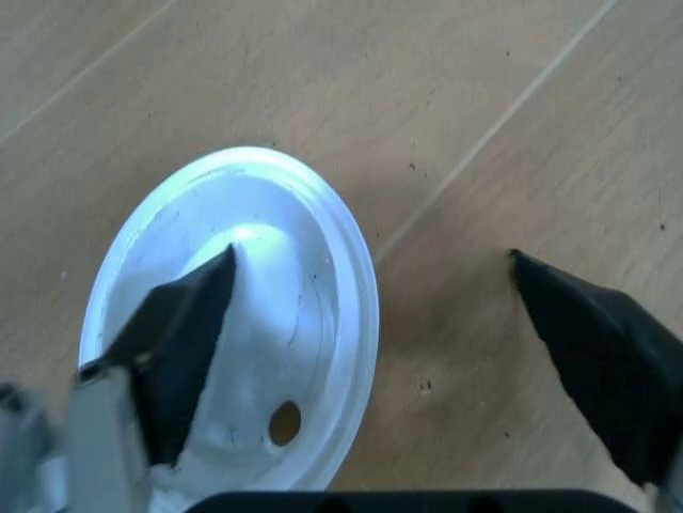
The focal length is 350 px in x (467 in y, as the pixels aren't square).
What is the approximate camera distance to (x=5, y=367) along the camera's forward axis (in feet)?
0.455

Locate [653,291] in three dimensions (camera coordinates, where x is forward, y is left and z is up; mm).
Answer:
(127, -117, -9)

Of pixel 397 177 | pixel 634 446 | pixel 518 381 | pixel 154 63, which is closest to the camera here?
pixel 634 446

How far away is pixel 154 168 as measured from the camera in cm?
15.7

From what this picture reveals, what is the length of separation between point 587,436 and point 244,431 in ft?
0.393

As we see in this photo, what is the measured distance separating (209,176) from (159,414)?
7.2 centimetres

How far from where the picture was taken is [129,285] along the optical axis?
12.3 centimetres

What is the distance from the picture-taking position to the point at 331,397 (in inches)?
4.18

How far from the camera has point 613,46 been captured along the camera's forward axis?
0.509 feet

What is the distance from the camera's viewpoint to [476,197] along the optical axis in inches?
5.59

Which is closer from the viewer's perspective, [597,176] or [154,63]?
[597,176]

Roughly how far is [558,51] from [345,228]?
0.123m

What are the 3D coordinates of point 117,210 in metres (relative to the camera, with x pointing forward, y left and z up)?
(0.153, 0.100, 0.016)

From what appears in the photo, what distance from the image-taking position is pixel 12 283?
5.82 inches

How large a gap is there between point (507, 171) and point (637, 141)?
55 mm

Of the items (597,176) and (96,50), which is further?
(96,50)

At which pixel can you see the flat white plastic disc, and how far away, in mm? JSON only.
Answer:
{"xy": [250, 310], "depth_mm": 133}

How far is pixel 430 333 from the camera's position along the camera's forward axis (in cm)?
13.0
